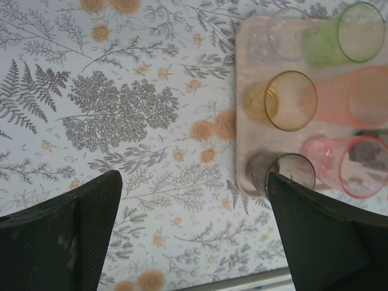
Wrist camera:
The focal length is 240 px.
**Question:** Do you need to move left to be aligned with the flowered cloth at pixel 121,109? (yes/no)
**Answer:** yes

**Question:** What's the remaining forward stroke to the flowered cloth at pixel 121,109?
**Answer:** 0.164 m

